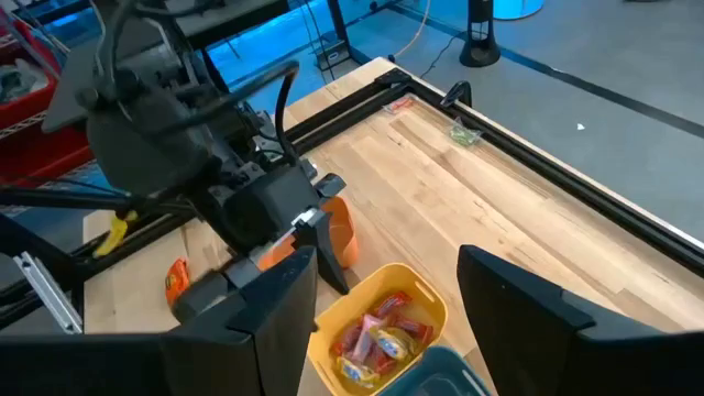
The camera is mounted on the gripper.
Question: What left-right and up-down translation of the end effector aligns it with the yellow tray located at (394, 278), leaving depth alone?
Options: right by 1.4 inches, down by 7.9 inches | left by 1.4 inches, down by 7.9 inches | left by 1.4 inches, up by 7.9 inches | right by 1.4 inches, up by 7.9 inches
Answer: right by 1.4 inches, down by 7.9 inches

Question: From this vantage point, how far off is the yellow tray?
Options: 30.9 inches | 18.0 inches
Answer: 18.0 inches

